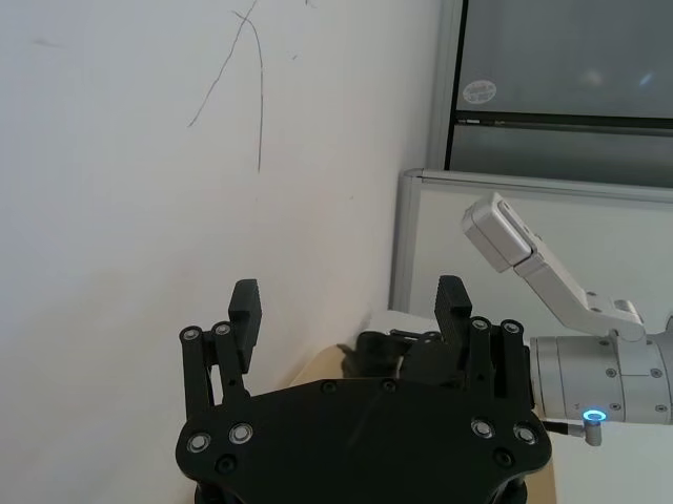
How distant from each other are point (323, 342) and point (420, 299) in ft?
0.978

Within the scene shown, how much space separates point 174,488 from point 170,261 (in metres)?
0.168

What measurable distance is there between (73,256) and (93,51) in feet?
0.318

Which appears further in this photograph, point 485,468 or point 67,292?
point 67,292

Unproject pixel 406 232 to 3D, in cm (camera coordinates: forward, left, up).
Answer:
(73.1, -12.5, 3.7)

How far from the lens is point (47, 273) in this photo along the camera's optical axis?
0.187m

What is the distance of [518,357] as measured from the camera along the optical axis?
0.476ft

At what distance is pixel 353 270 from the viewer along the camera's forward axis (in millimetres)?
570

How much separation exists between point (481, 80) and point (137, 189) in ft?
2.450

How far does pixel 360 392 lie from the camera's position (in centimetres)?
12.3

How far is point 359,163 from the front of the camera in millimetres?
530

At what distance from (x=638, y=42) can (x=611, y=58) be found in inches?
1.69

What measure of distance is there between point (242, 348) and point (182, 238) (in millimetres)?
133

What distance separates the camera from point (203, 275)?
28.8 cm

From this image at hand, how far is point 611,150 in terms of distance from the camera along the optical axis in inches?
29.04

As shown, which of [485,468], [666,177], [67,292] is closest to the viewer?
[485,468]

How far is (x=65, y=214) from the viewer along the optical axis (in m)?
0.191

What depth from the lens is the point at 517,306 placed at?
0.700m

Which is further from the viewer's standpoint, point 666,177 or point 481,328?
point 666,177

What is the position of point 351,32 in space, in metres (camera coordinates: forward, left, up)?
(0.454, -0.018, 0.245)

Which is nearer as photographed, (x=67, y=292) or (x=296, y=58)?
(x=67, y=292)

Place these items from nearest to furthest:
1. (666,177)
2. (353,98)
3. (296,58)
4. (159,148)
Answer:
(159,148), (296,58), (353,98), (666,177)

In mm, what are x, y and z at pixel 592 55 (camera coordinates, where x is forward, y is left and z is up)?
(718, -450, 348)
